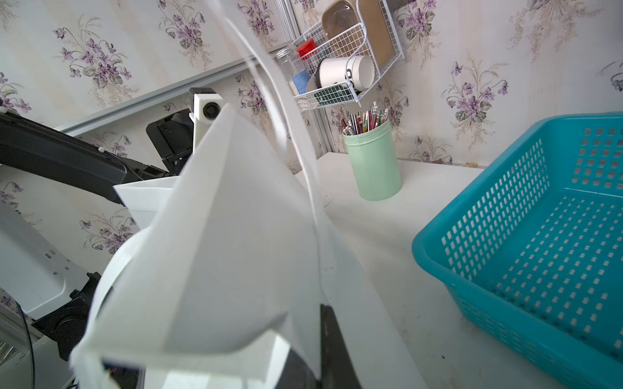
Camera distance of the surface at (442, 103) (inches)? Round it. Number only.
20
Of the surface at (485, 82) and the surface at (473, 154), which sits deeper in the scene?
surface at (473, 154)
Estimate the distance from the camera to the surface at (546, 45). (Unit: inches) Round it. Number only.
14
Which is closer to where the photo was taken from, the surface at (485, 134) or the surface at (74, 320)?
surface at (74, 320)
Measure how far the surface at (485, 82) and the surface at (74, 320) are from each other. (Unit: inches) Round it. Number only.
32
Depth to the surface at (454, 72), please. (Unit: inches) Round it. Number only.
19
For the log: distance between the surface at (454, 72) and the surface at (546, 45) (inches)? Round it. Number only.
6
